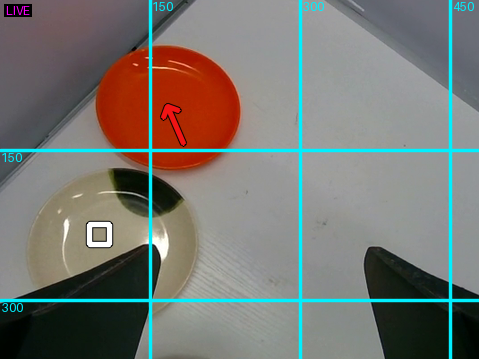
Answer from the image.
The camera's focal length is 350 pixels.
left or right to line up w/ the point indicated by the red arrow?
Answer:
Left.
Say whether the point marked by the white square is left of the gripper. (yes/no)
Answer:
Yes.
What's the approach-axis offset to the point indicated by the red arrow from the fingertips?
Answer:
255 mm.
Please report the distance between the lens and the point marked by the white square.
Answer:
340 mm.
